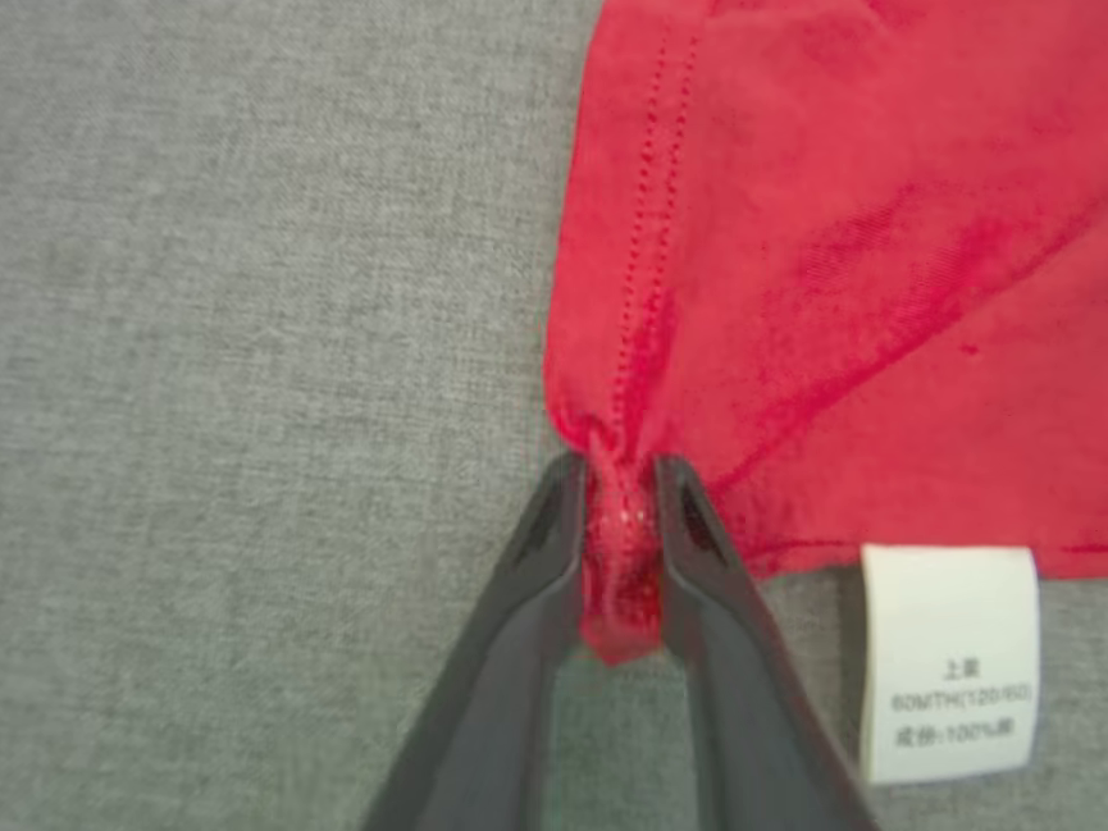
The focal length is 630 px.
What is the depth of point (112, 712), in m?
0.09
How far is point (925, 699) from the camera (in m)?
0.09
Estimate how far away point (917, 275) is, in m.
0.11
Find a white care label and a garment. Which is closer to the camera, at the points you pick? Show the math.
White care label: pixel (948, 660), depth ≈ 8.6 cm
Garment: pixel (934, 256), depth ≈ 11.1 cm
Compare the depths: 8.6 < 11.1
Closer to the camera: white care label
